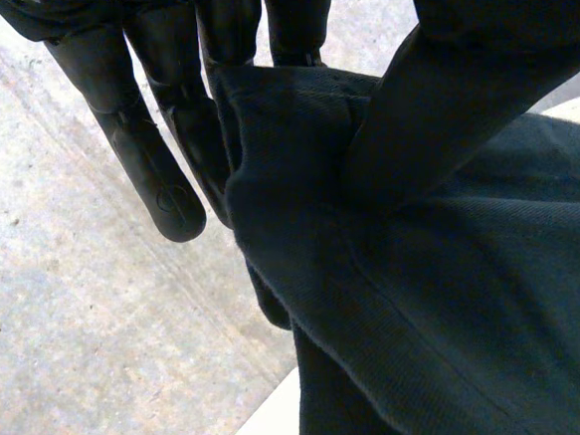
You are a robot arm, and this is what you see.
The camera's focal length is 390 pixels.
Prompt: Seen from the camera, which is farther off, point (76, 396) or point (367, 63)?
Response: point (367, 63)

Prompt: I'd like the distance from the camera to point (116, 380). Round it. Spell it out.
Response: sixty centimetres

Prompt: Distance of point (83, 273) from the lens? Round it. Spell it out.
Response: sixty-one centimetres

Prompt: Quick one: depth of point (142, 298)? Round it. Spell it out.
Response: sixty-three centimetres

